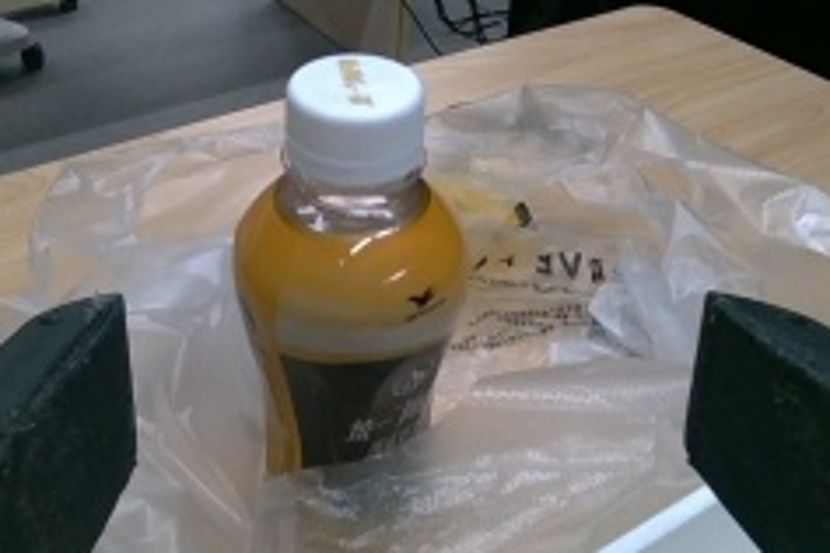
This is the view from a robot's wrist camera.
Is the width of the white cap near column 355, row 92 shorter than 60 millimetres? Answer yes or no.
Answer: Yes
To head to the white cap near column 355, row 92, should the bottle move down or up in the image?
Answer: up
